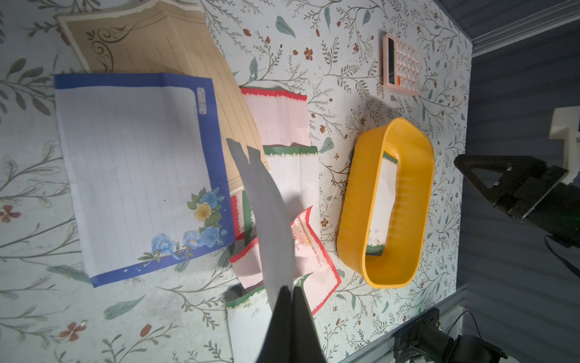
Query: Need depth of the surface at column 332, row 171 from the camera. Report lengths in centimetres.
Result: About 32.6 cm.
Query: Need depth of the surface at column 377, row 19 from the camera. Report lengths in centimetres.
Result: About 36.8 cm.
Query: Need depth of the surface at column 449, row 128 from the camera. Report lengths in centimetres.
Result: About 55.0 cm.
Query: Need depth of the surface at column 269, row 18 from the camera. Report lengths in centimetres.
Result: About 25.5 cm.
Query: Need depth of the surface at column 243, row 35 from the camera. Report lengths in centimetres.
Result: About 23.9 cm.
